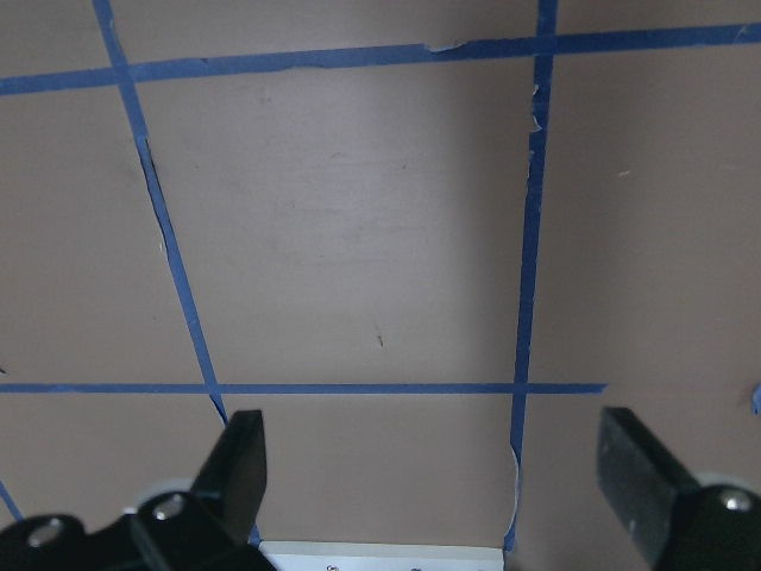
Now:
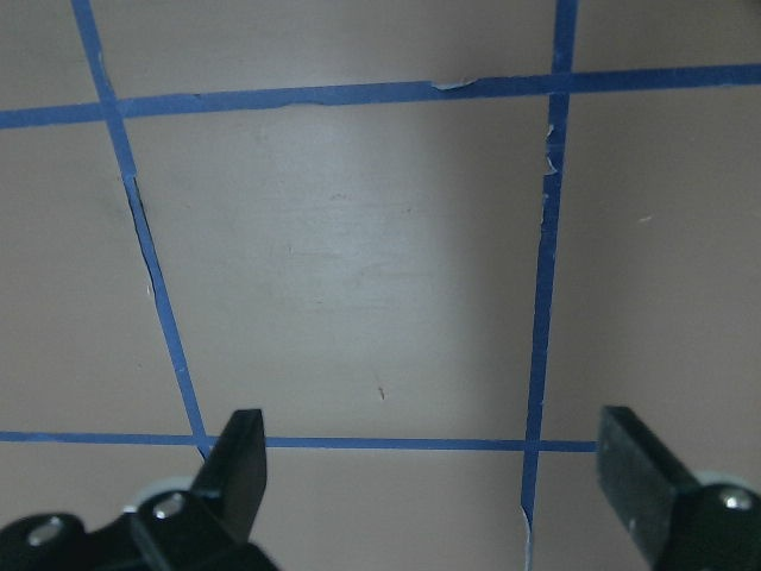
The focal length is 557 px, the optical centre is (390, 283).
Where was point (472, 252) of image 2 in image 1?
[464, 207]
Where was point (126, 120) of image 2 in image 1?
[137, 84]
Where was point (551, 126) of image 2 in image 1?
[536, 86]
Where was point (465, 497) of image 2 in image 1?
[459, 438]
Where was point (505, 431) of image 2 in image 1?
[495, 375]
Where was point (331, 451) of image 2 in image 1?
[334, 397]
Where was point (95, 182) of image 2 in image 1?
[109, 144]
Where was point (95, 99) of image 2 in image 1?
[108, 64]
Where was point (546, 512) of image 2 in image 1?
[533, 450]
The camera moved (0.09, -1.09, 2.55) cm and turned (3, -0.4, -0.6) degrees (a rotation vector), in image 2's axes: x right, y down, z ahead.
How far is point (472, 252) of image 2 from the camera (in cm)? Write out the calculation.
In image 1: (464, 207)
Lens distortion: small
Without the rotation = (464, 207) rotated by (-3, 0.4, 0.6) degrees = (468, 237)
Parallax in y = 237 - 252 = -15 px
Pixels from centre = 237 - 283 = -46 px
Depth = (focal length · move down - pixels from centre · move ahead) / parallax = (557 · (-1.09) - (-46) · 2.55) / (-15) = (-607.13 - (-117.3)) / (-15) = -489.83 / (-15) = 32.7 cm
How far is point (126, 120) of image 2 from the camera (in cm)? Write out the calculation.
In image 1: (137, 84)
Lens distortion: small
Without the rotation = (137, 84) rotated by (-3, 0.4, 0.6) degrees = (148, 114)
Parallax in x = 148 - 126 = 22 px
Pixels from centre = 148 - 390 = -242 px
Depth = (focal length · move right - pixels from centre · move ahead) / parallax = (557 · 0.09 - (-242) · 2.55) / 22 = (50.13 - (-617.1)) / 22 = 667.23 / 22 = 30.3 cm
